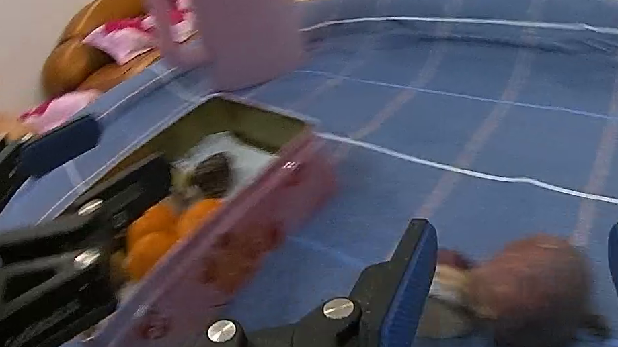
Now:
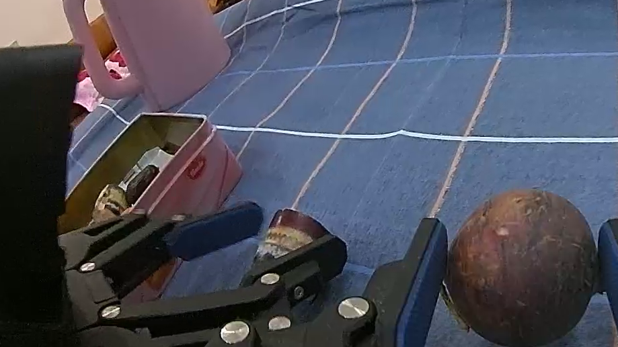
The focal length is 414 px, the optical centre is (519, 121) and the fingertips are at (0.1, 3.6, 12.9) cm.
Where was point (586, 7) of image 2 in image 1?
out of view
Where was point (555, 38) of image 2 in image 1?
out of view
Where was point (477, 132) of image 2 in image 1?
[600, 192]
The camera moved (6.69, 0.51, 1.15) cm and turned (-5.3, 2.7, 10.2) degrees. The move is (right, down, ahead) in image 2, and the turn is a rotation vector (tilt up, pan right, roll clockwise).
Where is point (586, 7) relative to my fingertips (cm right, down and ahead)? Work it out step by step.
Same point in image 1: out of view, so can't triangulate
Depth by eye: about 31.2 cm
Right of the camera: about 5.2 cm
Down from the camera: about -8.9 cm
Offset = (right, down, depth) - fingertips = (5.2, -8.9, 31.2) - (0.1, 3.6, 12.9) = (5.1, -12.5, 18.3) cm
Would closing now pinch that exact spot? no
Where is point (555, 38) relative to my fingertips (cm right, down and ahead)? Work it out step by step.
Same point in image 1: out of view, so can't triangulate
Depth by eye: about 30.6 cm
Right of the camera = (x - centre x) * depth / focal length = (555 - 519) * 30.6 / 414 = 2.7 cm
Down from the camera = (y - centre y) * depth / focal length = (38 - 121) * 30.6 / 414 = -6.1 cm
Offset = (right, down, depth) - fingertips = (2.7, -6.1, 30.6) - (0.1, 3.6, 12.9) = (2.6, -9.7, 17.7) cm
Would closing now pinch that exact spot? no
